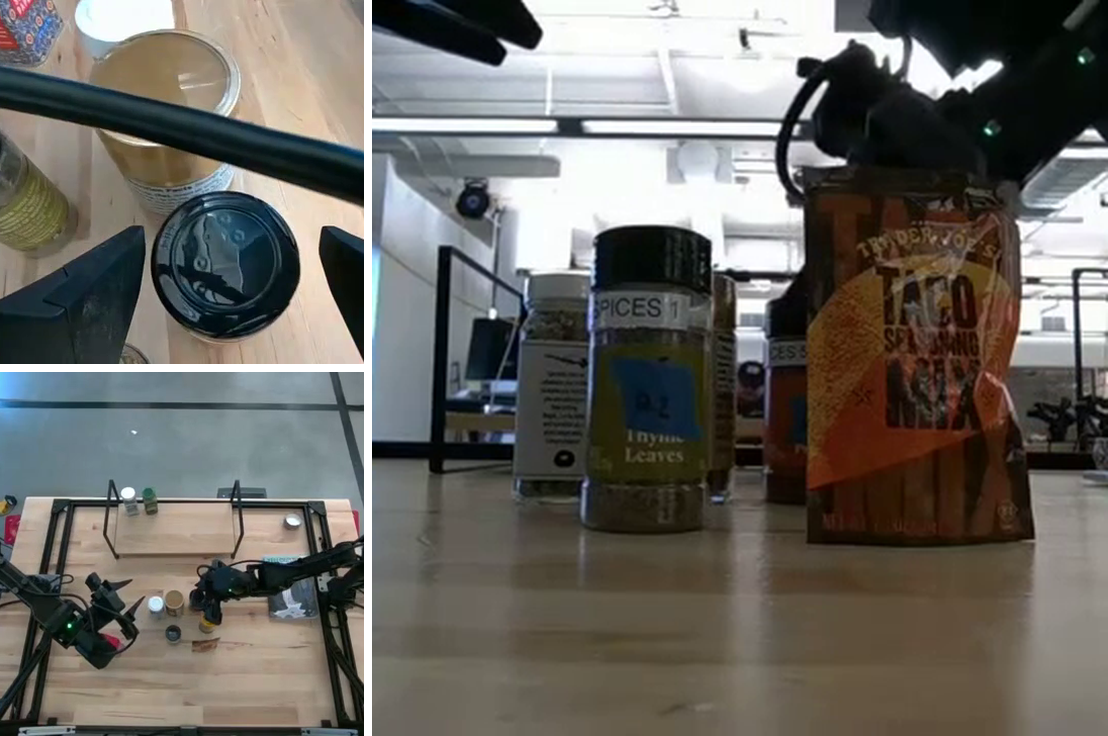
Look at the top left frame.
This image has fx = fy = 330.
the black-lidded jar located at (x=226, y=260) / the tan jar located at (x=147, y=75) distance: 7.5 cm
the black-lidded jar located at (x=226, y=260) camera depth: 9.5 cm
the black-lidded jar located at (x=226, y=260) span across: 4.3 cm
